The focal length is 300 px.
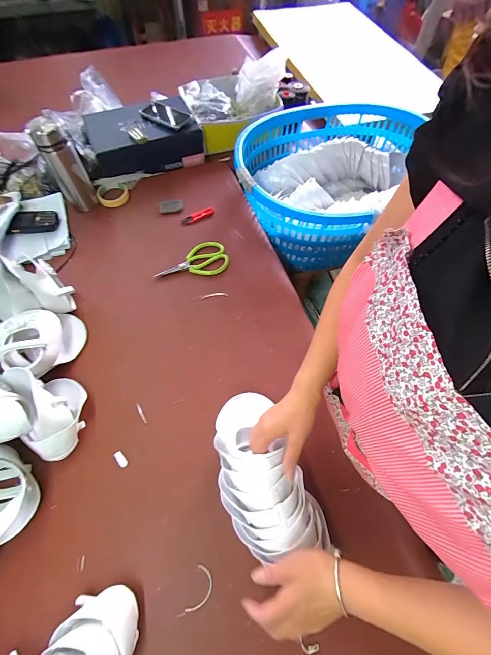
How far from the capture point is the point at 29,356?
62.8cm

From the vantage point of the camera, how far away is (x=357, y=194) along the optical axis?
1.02 meters

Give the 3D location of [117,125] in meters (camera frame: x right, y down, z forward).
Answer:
(-0.382, -0.603, 0.905)

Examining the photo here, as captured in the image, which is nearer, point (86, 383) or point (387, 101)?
point (86, 383)

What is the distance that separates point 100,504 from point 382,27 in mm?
2682

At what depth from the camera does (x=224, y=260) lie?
786 mm

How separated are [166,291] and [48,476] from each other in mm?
445

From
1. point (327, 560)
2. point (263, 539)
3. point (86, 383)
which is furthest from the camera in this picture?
point (86, 383)

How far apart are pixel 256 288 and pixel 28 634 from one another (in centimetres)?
72.0

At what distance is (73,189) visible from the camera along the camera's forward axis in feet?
2.75

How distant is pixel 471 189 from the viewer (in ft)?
0.66

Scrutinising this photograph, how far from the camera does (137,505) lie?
1.765 ft

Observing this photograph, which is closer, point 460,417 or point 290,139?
point 460,417

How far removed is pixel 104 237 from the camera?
0.82 meters

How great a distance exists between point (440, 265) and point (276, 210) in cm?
58.1

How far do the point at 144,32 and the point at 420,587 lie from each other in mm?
2739

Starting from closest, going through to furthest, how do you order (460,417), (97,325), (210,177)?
(460,417), (97,325), (210,177)

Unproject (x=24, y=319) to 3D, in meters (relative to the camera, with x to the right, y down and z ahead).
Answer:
(-0.455, -0.016, 0.622)

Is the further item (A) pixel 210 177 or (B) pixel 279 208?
(A) pixel 210 177

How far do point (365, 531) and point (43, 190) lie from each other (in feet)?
3.79

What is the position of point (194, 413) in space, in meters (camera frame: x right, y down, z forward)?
(-0.104, 0.177, 0.624)

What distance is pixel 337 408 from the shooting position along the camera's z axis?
1.595 ft

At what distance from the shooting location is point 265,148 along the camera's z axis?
932 mm
